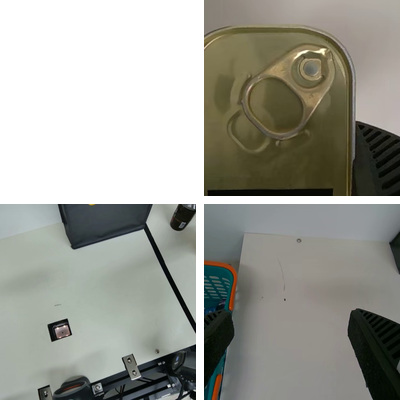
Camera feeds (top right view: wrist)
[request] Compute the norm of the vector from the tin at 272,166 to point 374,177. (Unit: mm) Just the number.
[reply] 31
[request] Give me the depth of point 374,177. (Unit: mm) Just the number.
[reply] 84
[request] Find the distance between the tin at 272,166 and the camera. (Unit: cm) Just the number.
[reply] 9.3
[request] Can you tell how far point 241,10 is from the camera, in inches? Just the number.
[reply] 7.2
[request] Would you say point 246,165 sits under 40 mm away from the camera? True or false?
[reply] False.
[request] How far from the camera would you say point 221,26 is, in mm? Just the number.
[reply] 182
